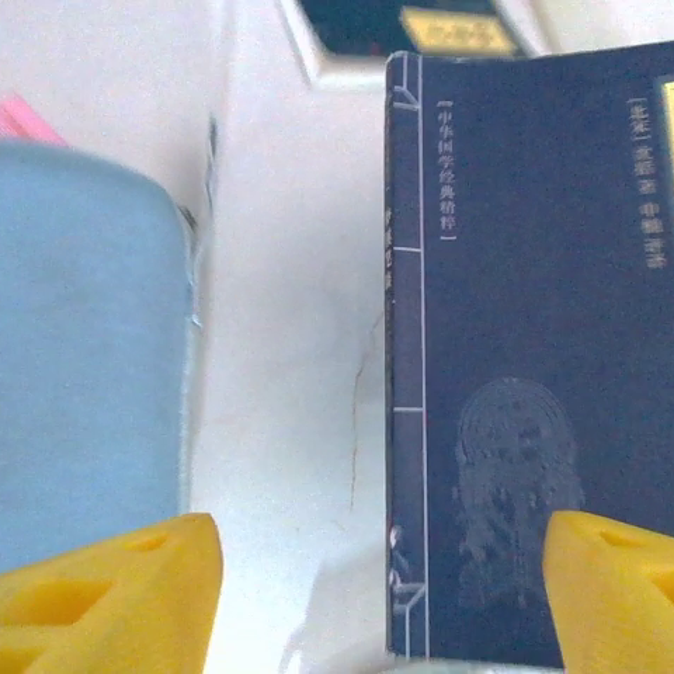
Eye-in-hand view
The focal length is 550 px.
Input: How far does the dark blue book at column 597, row 365 lie from the point of view of this shot (cm)?
Output: Its depth is about 15.4 cm.
Input: Q: how far are the fingertips from the grey-blue pencil case at column 49, row 365 (cm)?
Output: Around 12.3 cm, I'd say.
Input: What's the horizontal offset of the dark blue book at column 597, row 365 from the tool tip in this view (cm)?
Output: My estimate is 6.1 cm to the right.
